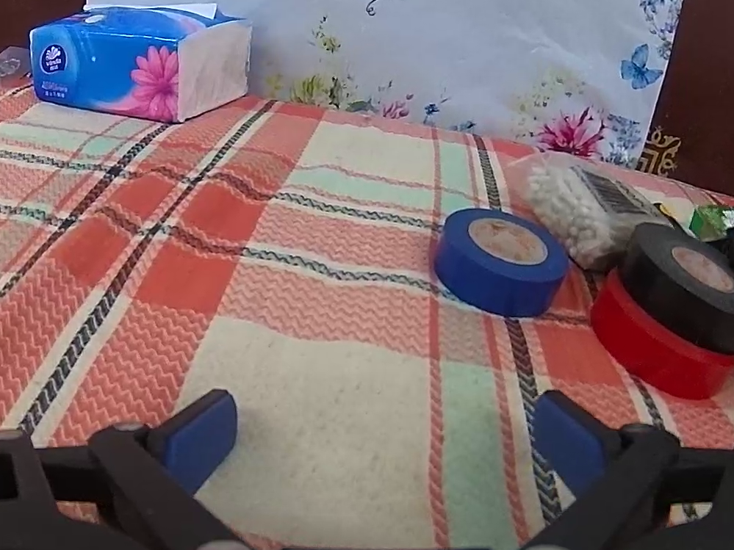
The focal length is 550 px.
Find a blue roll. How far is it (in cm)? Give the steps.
Location: (499, 262)
Opposite edges: (439, 237), (558, 288)
Size in pixels = sqrt((558 - 439)^2 + (288 - 237)^2) = 129 px
Actual size: about 5.2 cm
Distance from the camera = focal length * actual size / size in pixels = 550 * 5.2 / 129 = 22.2 cm
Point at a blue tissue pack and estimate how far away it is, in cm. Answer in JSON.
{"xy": [139, 60], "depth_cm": 29.3}
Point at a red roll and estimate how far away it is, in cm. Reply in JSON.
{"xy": [657, 346], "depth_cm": 19.1}
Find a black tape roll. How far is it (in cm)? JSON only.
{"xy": [698, 288], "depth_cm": 19.5}
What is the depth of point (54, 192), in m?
0.227
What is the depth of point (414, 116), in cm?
41.3
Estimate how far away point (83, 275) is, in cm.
18.4
